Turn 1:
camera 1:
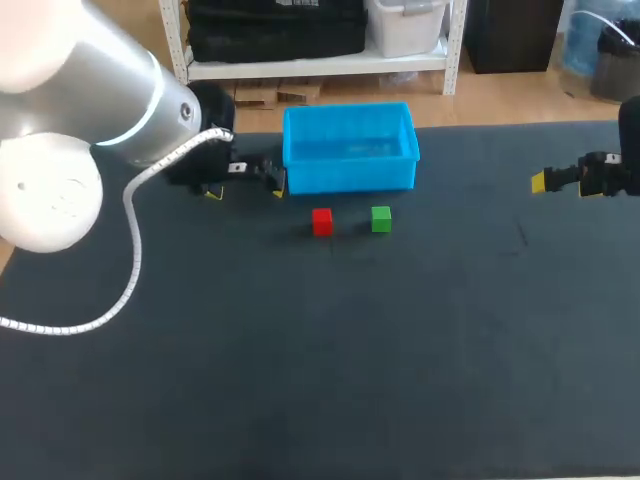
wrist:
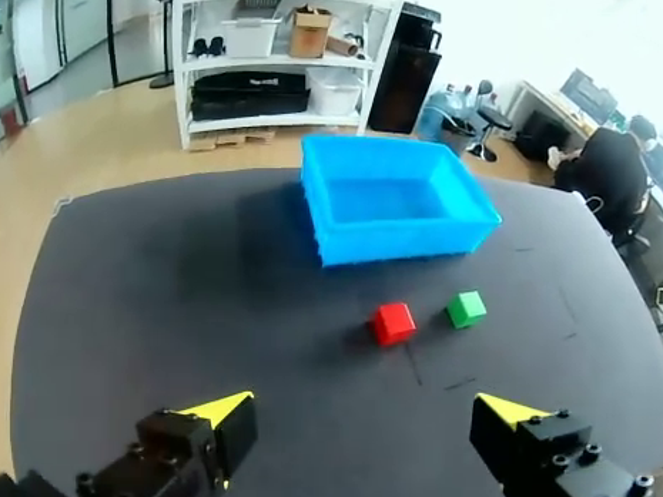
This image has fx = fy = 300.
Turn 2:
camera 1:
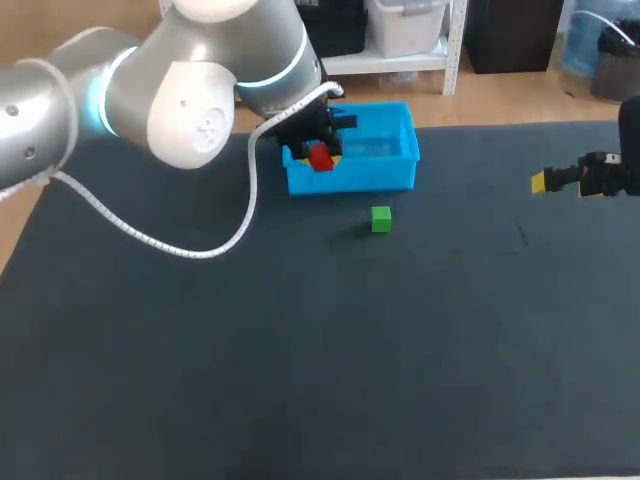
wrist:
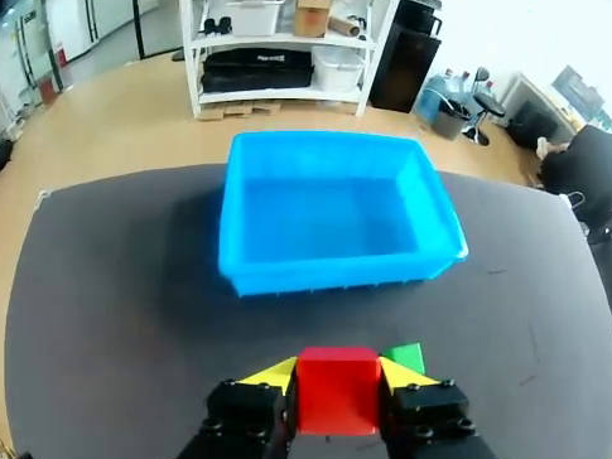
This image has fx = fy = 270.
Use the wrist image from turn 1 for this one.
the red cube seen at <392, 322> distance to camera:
27.3 cm
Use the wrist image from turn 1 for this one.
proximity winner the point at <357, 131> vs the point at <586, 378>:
the point at <586, 378>
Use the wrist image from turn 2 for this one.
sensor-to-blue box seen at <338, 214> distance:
31.3 cm
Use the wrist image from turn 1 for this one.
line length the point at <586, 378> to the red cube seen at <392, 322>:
31.9 cm
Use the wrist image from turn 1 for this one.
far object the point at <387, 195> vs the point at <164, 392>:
the point at <387, 195>
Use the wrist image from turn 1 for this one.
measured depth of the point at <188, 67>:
125.4 cm
